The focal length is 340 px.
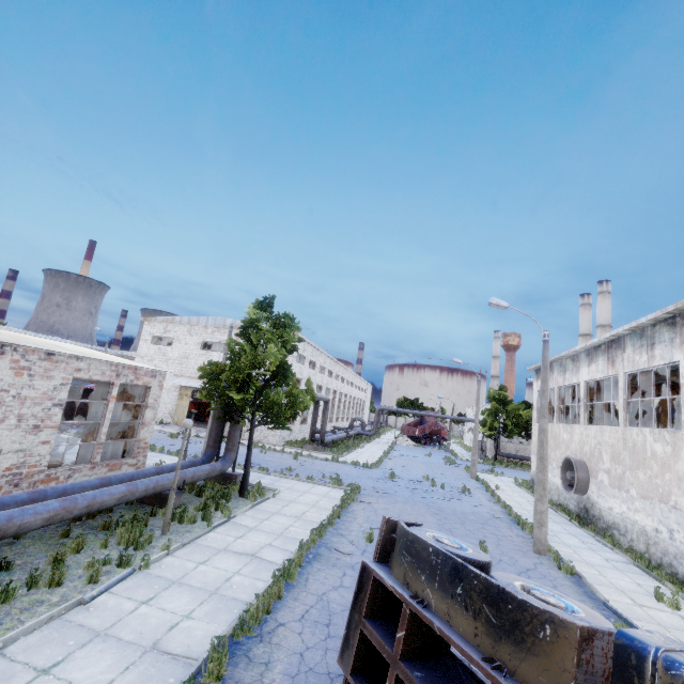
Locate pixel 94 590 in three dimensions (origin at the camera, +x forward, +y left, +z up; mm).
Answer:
(7051, 5101, -5123)

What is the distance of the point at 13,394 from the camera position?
33.3 ft

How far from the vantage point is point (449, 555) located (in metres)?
4.41

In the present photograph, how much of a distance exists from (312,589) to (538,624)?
264 inches

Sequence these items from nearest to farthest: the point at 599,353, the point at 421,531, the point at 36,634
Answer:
the point at 421,531 < the point at 36,634 < the point at 599,353

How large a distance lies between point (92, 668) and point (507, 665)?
245 inches

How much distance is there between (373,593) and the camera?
5.07 meters

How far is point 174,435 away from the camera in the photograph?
28.0m

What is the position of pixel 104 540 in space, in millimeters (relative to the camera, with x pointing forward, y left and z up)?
(9133, 6350, -5294)

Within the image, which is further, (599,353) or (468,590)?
(599,353)

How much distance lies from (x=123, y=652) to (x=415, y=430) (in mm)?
52556

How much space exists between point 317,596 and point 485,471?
3152 cm

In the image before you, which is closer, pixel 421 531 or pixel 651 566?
pixel 421 531

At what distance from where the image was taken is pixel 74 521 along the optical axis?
10414 millimetres

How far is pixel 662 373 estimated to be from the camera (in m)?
18.2

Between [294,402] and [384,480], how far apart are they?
35.8 feet

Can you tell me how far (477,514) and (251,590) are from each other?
45.2ft

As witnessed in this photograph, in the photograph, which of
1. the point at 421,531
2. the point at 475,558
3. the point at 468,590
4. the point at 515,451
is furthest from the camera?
the point at 515,451

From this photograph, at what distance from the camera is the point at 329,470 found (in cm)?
2414

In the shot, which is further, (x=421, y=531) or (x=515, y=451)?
(x=515, y=451)

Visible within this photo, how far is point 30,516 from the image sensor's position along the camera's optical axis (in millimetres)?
7781

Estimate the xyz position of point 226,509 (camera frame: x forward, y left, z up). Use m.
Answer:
(12.66, 4.29, -6.19)

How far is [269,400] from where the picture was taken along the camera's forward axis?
16.3 meters
